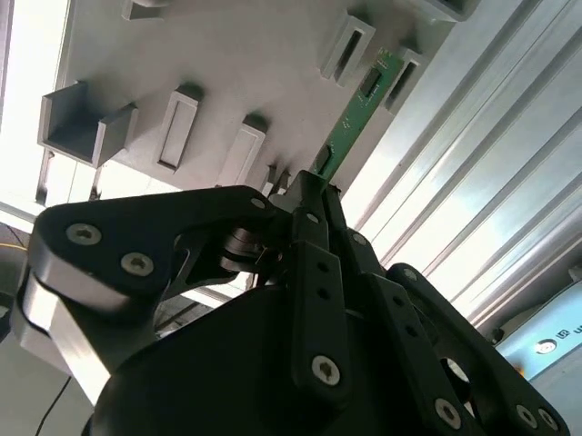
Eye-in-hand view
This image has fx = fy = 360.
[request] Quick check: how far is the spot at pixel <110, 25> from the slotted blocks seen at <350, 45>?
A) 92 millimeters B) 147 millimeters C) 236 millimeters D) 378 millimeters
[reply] B
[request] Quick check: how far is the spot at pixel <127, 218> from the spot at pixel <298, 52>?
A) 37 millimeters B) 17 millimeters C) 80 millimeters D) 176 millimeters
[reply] D
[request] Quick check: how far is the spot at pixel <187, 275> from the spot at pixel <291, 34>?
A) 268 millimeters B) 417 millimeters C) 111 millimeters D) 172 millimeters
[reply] D
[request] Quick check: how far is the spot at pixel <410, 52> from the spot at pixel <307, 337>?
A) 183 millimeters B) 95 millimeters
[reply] A
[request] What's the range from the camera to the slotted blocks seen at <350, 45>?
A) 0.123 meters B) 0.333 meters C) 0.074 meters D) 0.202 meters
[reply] D
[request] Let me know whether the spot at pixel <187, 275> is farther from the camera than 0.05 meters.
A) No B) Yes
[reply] B
